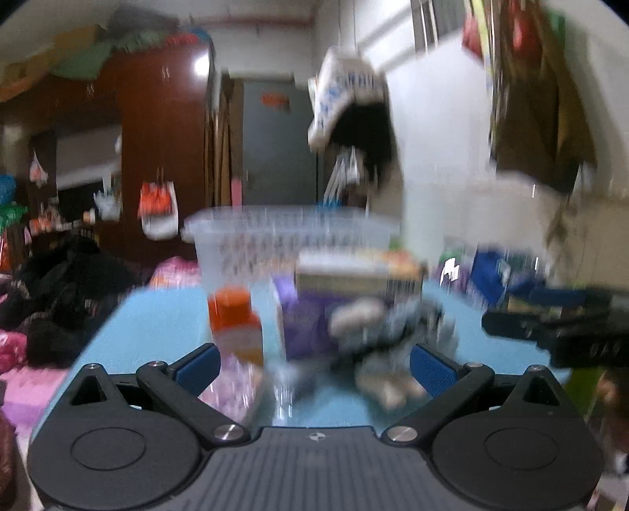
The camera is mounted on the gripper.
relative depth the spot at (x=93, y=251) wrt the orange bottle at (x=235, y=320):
900 mm
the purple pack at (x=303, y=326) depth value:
278 mm
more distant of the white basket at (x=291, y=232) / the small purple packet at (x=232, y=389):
The white basket
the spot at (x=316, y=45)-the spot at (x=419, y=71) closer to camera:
The spot at (x=419, y=71)
